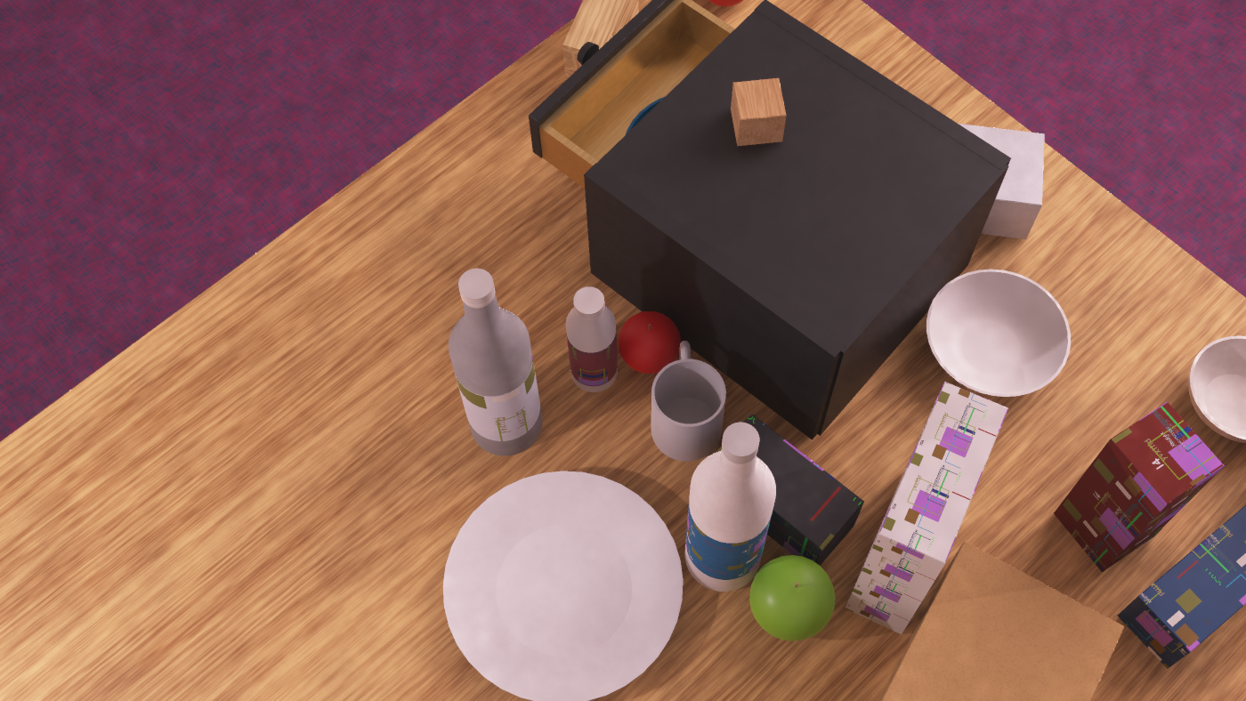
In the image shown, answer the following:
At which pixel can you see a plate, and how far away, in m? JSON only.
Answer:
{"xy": [562, 587], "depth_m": 1.405}

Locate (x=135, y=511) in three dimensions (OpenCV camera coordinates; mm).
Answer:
(-498, 165, 1450)

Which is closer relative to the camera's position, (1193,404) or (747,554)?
(747,554)

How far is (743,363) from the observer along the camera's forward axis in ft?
4.771

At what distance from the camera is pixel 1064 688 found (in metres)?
1.264

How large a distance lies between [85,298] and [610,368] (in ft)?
4.997

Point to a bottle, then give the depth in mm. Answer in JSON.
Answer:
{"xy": [495, 370], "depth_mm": 1299}

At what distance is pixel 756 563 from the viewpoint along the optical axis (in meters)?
1.371

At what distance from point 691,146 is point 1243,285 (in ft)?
5.292

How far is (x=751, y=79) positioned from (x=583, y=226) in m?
0.270

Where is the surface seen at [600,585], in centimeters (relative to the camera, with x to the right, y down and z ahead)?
(-2.2, 23.3, 140.5)

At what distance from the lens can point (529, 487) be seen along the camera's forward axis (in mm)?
1435

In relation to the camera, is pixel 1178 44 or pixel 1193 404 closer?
pixel 1193 404

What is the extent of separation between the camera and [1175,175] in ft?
8.901

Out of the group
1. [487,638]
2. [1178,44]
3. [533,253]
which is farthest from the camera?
[1178,44]

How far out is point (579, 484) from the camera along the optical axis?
1436 millimetres

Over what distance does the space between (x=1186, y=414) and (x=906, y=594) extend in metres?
0.417

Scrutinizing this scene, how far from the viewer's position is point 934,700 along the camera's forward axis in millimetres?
1260

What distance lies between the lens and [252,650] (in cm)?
138.5
